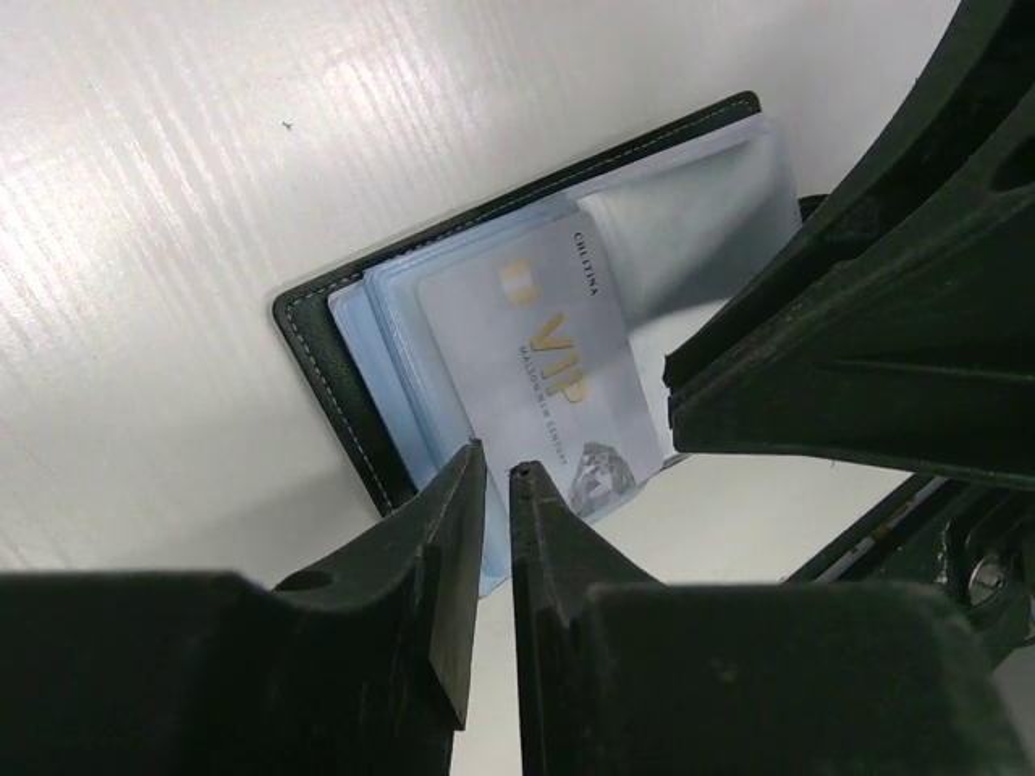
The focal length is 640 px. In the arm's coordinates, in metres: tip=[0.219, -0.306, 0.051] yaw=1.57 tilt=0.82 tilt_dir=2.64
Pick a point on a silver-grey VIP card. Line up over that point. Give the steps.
Silver-grey VIP card: pixel (526, 319)
Where the gripper would land: (456, 451)
Gap right in the picture ≈ 0.021 m
Gap up in the picture ≈ 0.035 m
Picture right, in the arm's axes = (cos(yaw), sin(yaw)) = (cos(1.57), sin(1.57)) = (0.001, 1.000)
Picture up, in the arm's axes = (-sin(yaw), cos(yaw)) = (-1.000, 0.001)
Move = gap right × picture right + gap up × picture up = 0.021 × (0.001, 1.000) + 0.035 × (-1.000, 0.001) = (-0.035, 0.021) m
New position = tip + move = (0.219, -0.306) + (-0.035, 0.021) = (0.184, -0.285) m
Distance to move = √((-0.035)² + 0.021²) = 0.041 m
Lined up before the move (within 0.02 m)? 0.041 ≥ 0.02, so no
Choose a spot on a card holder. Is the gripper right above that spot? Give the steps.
Card holder: pixel (308, 327)
Where the gripper would land: (456, 451)
Gap right in the picture ≈ -0.035 m
Gap up in the picture ≈ 0.035 m
Picture right, in the arm's axes = (cos(yaw), sin(yaw)) = (cos(1.57), sin(1.57)) = (0.001, 1.000)
Picture up, in the arm's axes = (-sin(yaw), cos(yaw)) = (-1.000, 0.001)
Move = gap right × picture right + gap up × picture up = -0.035 × (0.001, 1.000) + 0.035 × (-1.000, 0.001) = (-0.035, -0.035) m
New position = tip + move = (0.219, -0.306) + (-0.035, -0.035) = (0.184, -0.341) m
Distance to move = √((-0.035)² + (-0.035)²) = 0.049 m
Lined up (within 0.02 m)? 0.049 ≥ 0.02, so no
